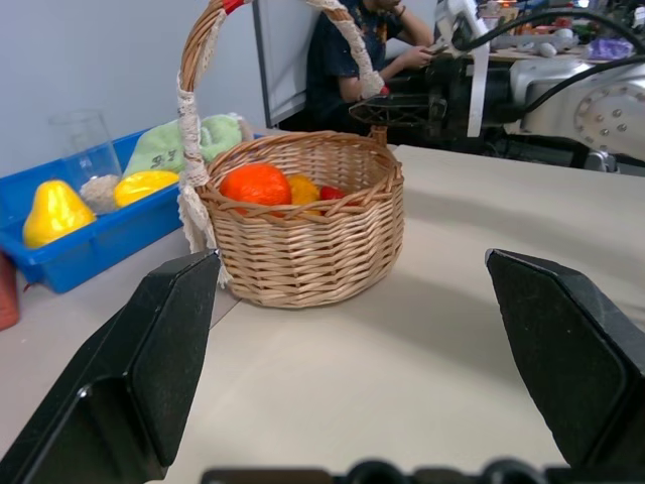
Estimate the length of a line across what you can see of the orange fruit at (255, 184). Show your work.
True size ≈ 6.4 cm
Edges: (221, 184), (288, 184)
Apparent size = 288 - 221 = 67 px
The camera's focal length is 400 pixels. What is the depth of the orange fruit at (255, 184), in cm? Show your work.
Depth = focal length × true size / apparent size = 400 × 6.4 / 67 = 38.2 cm
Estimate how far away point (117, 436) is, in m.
0.060
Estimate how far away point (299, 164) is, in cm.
48.4
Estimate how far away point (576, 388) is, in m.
0.068
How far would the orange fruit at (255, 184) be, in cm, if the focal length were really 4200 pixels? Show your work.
Depth = focal length × true size / apparent size = 4200 × 6.4 / 67 = 401.2 cm
